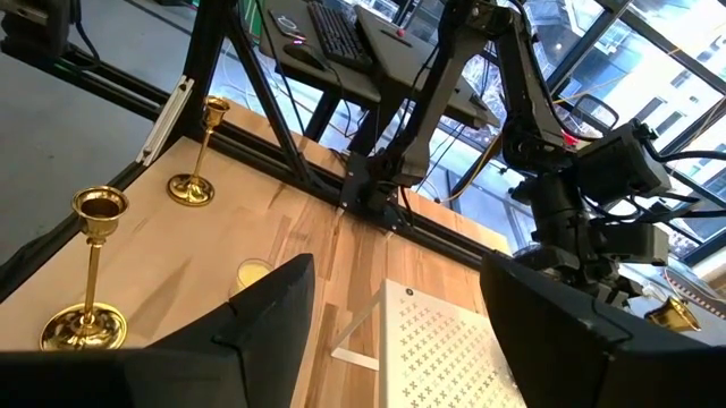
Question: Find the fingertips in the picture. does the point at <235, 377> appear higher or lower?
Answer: Lower.

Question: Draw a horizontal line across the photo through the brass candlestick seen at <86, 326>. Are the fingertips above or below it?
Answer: Above.

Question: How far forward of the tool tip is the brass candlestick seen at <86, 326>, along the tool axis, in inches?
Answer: ~7.4 in.

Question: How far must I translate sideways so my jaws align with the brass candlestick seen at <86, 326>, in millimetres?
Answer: Left: 283 mm.

